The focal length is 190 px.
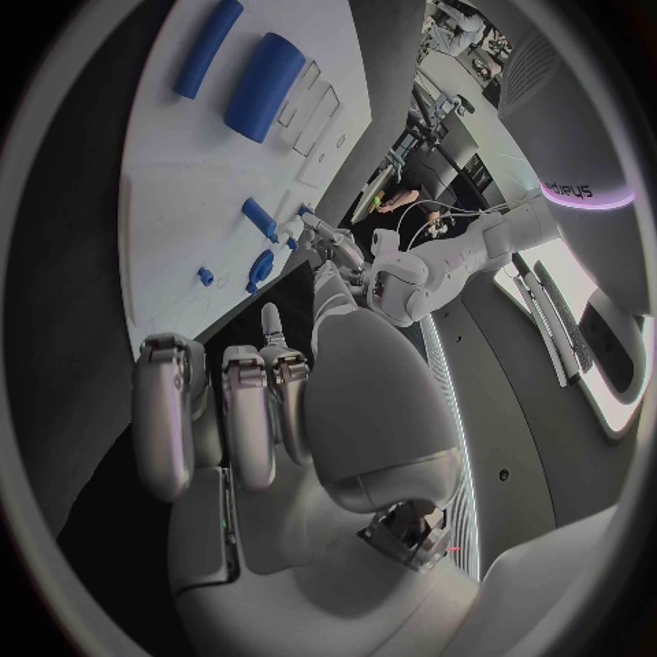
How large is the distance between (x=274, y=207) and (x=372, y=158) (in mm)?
465

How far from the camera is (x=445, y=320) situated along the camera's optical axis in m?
2.189

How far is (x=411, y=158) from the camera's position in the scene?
1247 millimetres

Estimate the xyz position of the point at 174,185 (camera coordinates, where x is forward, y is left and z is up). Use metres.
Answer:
(0.086, 0.099, 0.076)

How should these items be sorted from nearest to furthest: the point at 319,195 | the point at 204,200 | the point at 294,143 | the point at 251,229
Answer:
the point at 204,200, the point at 294,143, the point at 251,229, the point at 319,195

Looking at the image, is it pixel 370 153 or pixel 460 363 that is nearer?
pixel 370 153

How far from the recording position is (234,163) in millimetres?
127

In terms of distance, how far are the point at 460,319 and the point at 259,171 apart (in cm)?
250.9

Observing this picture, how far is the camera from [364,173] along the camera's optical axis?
0.549 meters

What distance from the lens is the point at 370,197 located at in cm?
160.2

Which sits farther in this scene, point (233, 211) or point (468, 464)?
point (468, 464)

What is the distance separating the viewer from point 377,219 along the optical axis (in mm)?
2643

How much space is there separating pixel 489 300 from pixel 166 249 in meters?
2.519

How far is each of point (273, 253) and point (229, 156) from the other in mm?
214

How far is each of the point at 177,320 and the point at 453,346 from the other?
7.804 feet

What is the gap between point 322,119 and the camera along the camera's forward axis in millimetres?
163

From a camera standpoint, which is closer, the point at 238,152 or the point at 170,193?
the point at 170,193

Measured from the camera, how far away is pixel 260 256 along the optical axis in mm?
305

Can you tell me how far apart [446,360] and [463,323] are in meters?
0.437

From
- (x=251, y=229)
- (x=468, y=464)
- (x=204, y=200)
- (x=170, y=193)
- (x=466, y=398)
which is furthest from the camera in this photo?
(x=466, y=398)

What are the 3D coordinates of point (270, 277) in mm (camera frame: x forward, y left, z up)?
(434, 128, 98)

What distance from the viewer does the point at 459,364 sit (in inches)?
64.59

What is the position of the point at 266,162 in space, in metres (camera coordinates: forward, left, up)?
(0.161, 0.060, 0.140)
